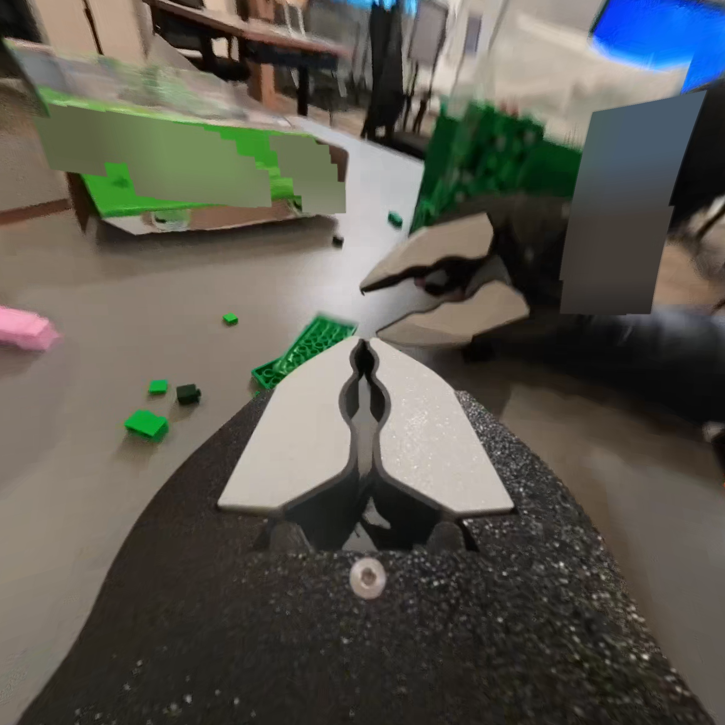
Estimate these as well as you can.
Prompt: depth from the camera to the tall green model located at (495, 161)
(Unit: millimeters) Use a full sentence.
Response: The tall green model located at (495, 161) has a depth from the camera of 285 mm.

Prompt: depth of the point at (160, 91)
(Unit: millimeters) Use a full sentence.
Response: The point at (160, 91) has a depth from the camera of 320 mm.

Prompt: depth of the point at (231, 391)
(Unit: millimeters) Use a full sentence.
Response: The point at (231, 391) has a depth from the camera of 190 mm.

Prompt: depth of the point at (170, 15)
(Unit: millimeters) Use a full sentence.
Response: The point at (170, 15) has a depth from the camera of 1888 mm.

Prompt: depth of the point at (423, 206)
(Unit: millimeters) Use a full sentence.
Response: The point at (423, 206) has a depth from the camera of 354 mm.

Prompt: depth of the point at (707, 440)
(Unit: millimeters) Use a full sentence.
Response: The point at (707, 440) has a depth from the camera of 259 mm.

